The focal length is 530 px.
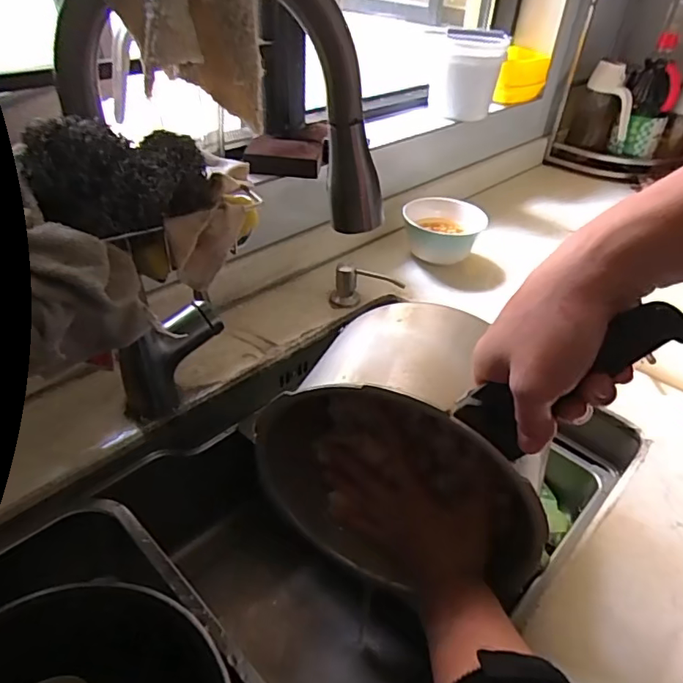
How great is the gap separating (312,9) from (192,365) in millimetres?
393

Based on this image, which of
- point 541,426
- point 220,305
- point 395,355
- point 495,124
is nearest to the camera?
point 541,426

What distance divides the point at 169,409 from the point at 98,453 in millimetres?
78

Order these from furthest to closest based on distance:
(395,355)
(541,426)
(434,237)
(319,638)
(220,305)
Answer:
1. (434,237)
2. (220,305)
3. (319,638)
4. (395,355)
5. (541,426)

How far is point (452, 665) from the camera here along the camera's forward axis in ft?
1.033

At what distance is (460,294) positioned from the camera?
775 mm

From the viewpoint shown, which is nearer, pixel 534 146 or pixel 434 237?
pixel 434 237

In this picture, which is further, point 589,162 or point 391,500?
point 589,162

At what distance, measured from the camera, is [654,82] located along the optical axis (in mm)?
1065

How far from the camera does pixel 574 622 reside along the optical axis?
1.325 feet

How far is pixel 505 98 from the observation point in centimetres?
104.0

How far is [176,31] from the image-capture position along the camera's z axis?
0.314 metres

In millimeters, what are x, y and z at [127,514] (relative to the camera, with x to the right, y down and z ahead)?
(-200, 162, 495)

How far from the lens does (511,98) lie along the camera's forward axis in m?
1.045

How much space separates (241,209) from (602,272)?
232 mm

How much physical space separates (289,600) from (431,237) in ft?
1.713

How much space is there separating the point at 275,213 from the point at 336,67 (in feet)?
1.924

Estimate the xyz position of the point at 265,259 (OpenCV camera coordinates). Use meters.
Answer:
(-0.104, -0.114, 0.732)

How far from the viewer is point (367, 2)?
2193 millimetres

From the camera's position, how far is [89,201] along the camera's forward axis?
1.034 feet

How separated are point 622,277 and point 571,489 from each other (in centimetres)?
45.5

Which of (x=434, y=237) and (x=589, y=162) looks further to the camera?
(x=589, y=162)

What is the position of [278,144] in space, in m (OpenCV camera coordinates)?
(-0.082, -0.257, 0.692)
